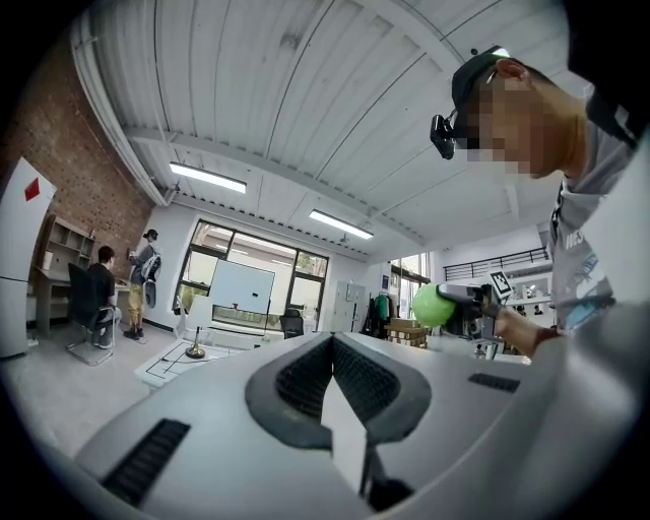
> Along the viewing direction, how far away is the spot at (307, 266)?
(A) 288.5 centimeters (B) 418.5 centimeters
B
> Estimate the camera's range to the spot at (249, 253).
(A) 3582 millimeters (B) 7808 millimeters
A
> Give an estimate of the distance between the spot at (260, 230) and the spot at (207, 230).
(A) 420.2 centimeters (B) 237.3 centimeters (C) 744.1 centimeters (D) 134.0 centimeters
D
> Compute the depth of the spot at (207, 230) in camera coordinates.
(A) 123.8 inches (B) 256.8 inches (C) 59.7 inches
A
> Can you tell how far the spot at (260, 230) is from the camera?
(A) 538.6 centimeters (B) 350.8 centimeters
B
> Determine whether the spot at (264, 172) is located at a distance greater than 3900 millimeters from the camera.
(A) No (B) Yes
A
